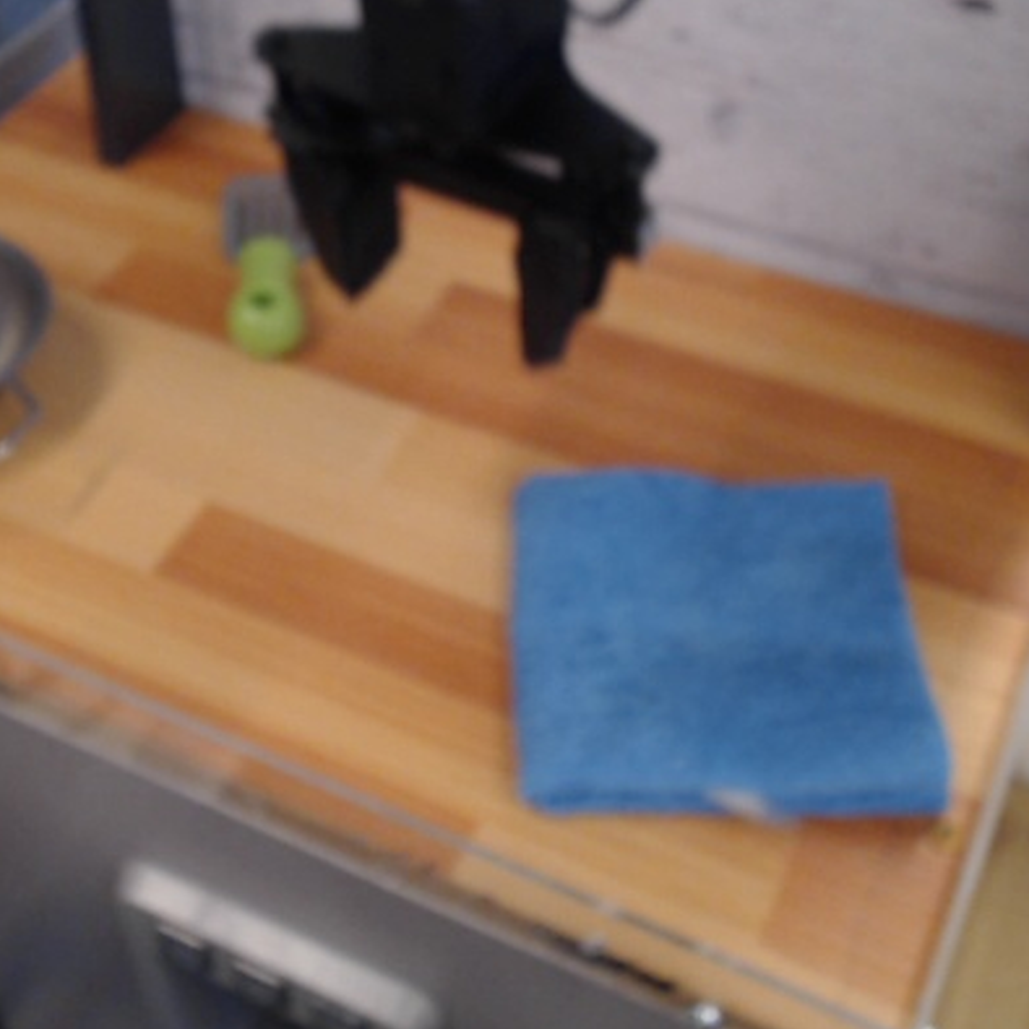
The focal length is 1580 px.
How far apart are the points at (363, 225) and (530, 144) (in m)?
0.072
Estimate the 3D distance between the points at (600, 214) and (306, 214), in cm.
8.0
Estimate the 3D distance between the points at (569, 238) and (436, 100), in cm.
4.2
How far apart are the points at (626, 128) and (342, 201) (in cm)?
7.9
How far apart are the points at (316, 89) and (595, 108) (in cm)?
7.1
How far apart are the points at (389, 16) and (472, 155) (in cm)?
4.6
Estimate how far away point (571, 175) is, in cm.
35.1
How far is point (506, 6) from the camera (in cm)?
33.6
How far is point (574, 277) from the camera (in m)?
0.357
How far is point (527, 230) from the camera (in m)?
0.354
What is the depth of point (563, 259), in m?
0.354
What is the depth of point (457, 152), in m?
0.371
